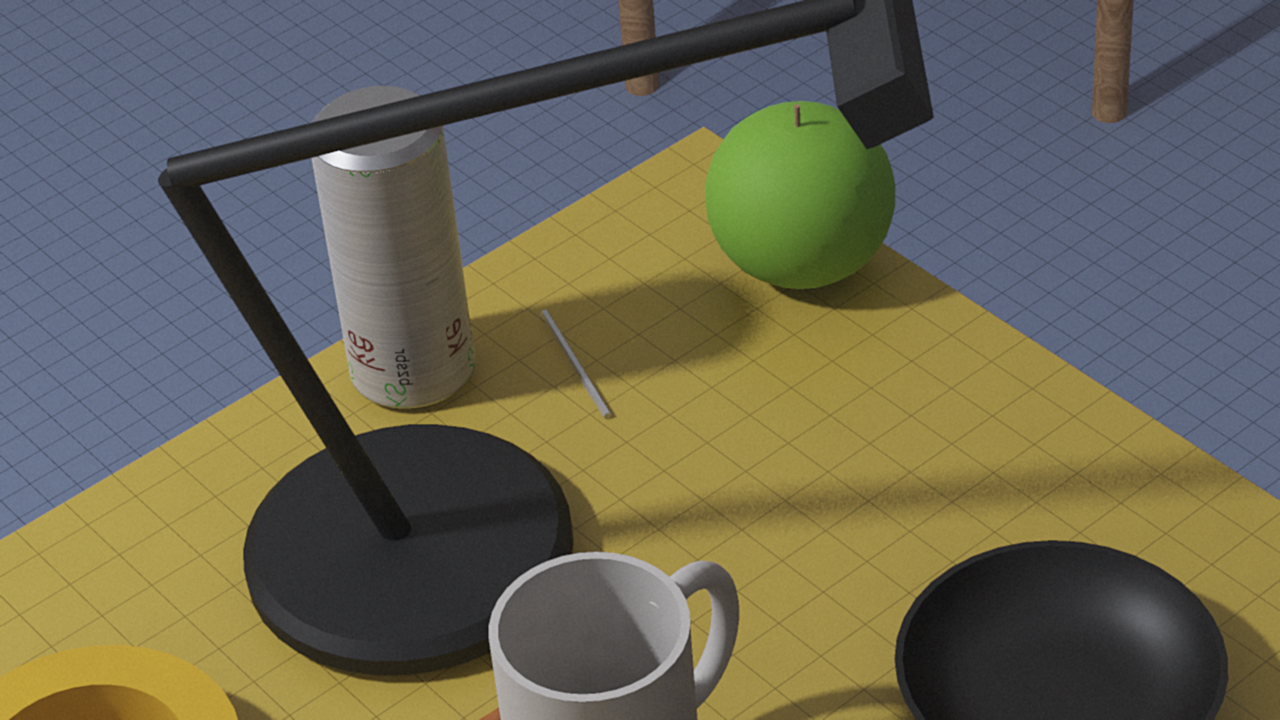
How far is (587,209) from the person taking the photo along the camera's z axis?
4.326 feet

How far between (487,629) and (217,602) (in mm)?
115

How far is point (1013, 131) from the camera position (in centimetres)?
234.8

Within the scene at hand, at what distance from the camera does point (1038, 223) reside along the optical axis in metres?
2.26

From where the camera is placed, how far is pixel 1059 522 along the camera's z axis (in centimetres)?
115.6

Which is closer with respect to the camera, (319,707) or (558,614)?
(558,614)

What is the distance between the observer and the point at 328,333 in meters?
2.22

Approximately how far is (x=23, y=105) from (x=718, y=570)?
154.7cm

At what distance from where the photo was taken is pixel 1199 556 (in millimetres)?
1138

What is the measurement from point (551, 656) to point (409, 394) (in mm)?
204

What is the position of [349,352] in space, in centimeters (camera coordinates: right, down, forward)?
(-12.0, -0.3, 122.0)

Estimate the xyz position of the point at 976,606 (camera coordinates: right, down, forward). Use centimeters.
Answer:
(12.7, 9.3, 111.0)

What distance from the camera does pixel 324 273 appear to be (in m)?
2.27

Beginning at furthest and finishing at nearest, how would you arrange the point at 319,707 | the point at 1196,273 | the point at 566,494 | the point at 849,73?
the point at 1196,273 > the point at 566,494 > the point at 319,707 > the point at 849,73

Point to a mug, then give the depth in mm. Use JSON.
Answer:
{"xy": [609, 640], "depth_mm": 1048}

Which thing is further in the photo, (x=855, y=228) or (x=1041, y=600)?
(x=855, y=228)

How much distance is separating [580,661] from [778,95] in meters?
1.39

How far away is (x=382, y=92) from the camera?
3.834 ft
